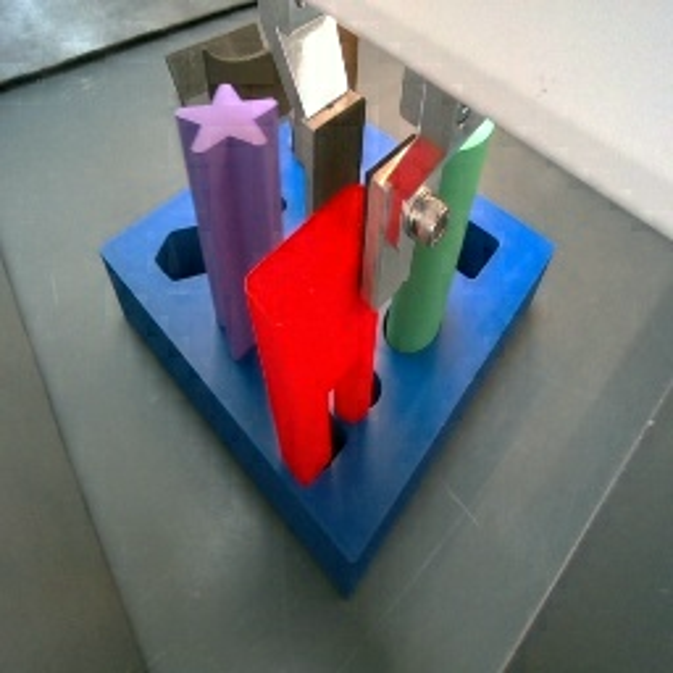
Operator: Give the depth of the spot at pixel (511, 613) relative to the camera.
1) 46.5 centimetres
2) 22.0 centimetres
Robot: 2
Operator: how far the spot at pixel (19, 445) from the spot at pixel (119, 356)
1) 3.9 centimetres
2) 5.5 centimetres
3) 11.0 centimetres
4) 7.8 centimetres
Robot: 4
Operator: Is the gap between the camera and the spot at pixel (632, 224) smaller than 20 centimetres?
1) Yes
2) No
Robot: 2
